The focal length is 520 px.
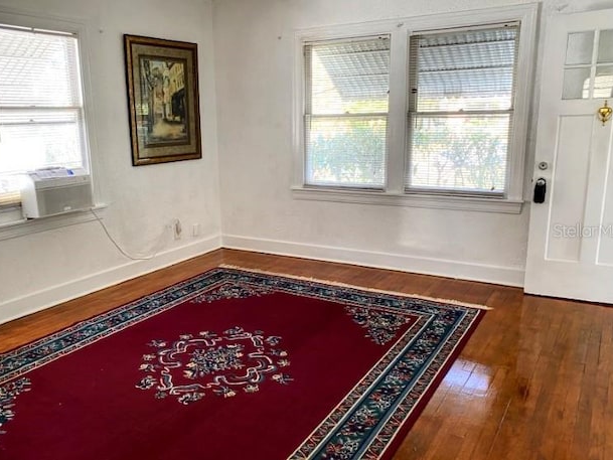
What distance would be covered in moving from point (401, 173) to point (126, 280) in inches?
99.4

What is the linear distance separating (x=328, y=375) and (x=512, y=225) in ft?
7.21

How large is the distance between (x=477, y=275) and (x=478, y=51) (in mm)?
1790

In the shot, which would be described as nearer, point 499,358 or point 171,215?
point 499,358

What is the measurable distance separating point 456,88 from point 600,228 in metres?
1.52

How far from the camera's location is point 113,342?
3.18m

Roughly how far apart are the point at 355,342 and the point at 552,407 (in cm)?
113

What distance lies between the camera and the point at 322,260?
4980 millimetres

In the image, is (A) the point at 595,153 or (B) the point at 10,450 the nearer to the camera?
(B) the point at 10,450

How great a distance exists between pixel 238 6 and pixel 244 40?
0.32m

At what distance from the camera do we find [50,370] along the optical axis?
2843mm

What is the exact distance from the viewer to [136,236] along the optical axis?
14.9ft

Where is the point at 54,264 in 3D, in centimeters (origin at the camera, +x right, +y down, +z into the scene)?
(-187, 25, 386)

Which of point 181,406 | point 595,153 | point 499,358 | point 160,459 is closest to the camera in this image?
point 160,459

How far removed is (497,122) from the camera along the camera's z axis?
160 inches

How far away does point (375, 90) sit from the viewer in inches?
176

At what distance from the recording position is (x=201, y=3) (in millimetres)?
4958

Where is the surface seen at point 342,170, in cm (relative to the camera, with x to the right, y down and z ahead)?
(34, -55, 479)

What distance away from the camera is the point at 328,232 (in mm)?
4944

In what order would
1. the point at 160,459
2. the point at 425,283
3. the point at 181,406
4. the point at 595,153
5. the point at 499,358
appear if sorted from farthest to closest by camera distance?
the point at 425,283, the point at 595,153, the point at 499,358, the point at 181,406, the point at 160,459

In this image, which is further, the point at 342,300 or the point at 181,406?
the point at 342,300

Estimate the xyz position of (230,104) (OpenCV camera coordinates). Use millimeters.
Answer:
(-768, -1263, 5207)

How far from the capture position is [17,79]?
348cm
